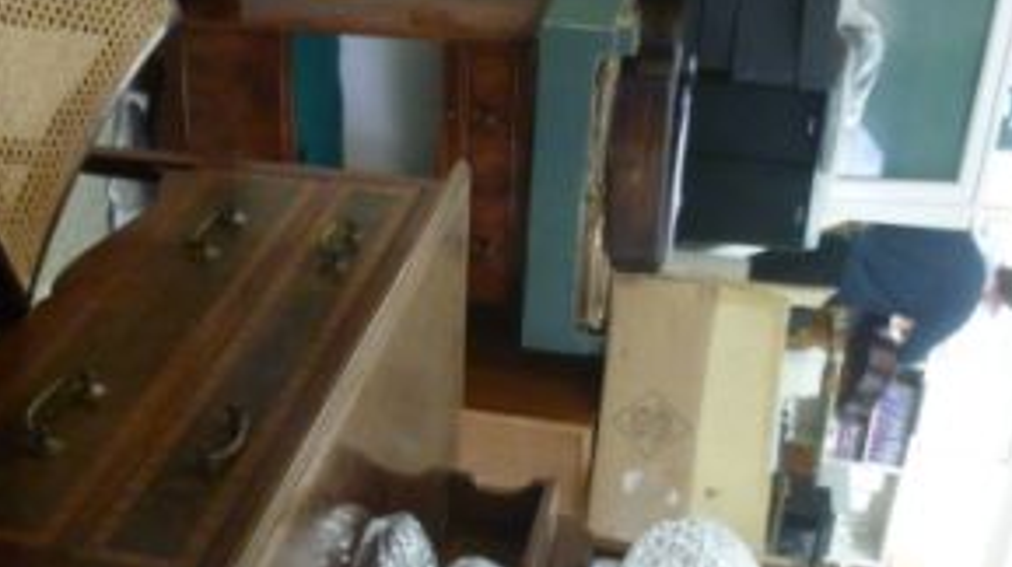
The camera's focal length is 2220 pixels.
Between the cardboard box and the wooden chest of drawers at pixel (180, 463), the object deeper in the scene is the cardboard box.
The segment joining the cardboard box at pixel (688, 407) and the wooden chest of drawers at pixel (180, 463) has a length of 1.98 m.
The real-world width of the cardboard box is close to 0.42 m.
